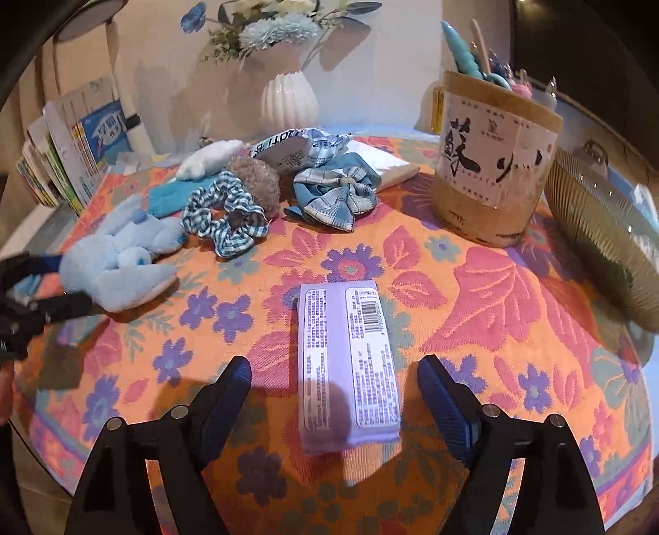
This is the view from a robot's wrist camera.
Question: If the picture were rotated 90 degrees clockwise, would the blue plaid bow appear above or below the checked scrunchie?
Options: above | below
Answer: below

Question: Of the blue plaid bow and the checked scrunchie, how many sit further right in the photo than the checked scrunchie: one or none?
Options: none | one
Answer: one

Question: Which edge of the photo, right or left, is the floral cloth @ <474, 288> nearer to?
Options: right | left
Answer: right

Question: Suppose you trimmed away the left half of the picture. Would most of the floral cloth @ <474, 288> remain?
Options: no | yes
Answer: yes

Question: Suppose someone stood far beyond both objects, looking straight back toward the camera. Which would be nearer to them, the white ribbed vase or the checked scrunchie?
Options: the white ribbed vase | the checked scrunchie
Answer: the white ribbed vase

